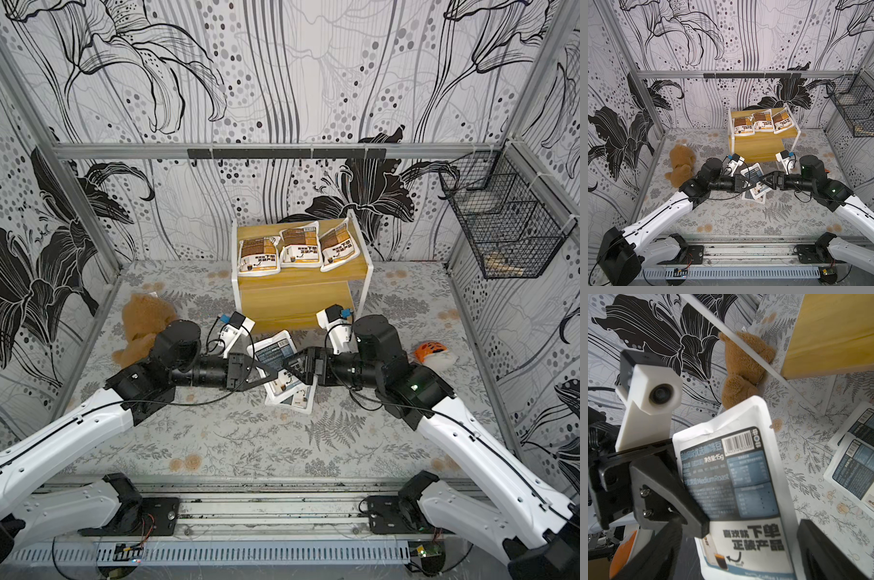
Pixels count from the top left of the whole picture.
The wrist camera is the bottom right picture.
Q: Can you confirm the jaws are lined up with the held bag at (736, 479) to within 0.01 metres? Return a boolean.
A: false
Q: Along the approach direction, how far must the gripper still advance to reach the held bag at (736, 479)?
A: 1.4 centimetres in the pointing direction.
